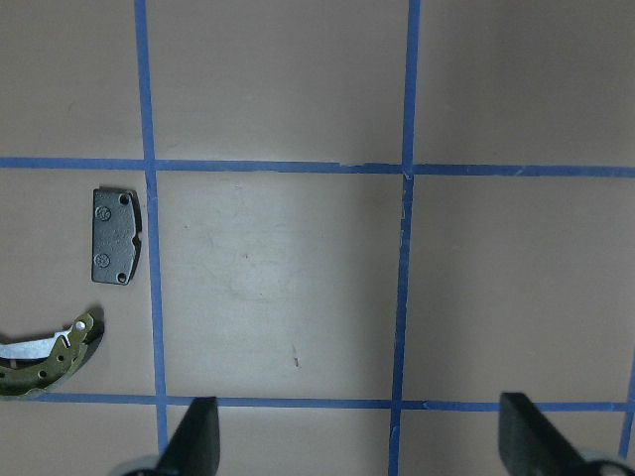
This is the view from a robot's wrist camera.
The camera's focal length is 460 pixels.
Operator: Find out if the spot at 282,194 is farther than 85 cm from the camera
A) Yes
B) No
Robot: B) No
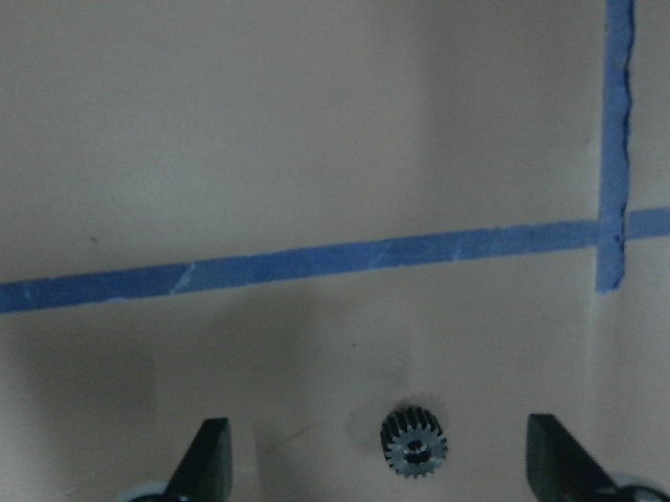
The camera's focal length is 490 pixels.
Operator: Find out if the spot at 336,338 is farther than 10 cm from the camera
A) No
B) Yes
Robot: B) Yes
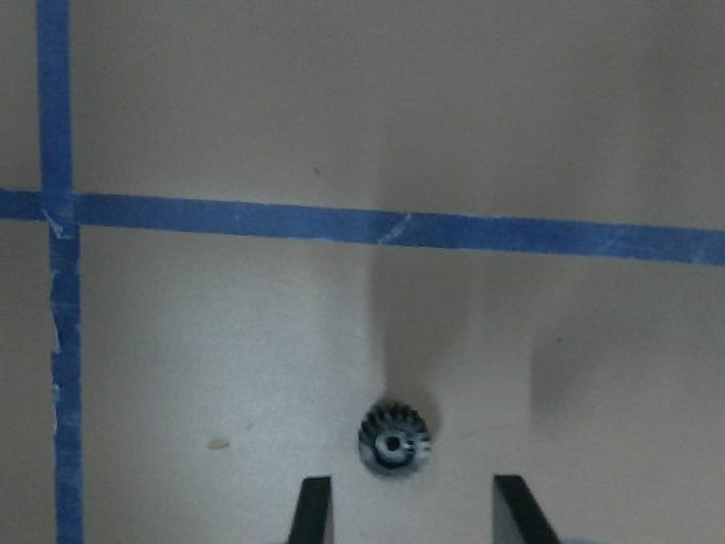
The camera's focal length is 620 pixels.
Operator: Find out if the spot at 496,328 is farther than 13 cm from the camera
A) Yes
B) No
Robot: A) Yes
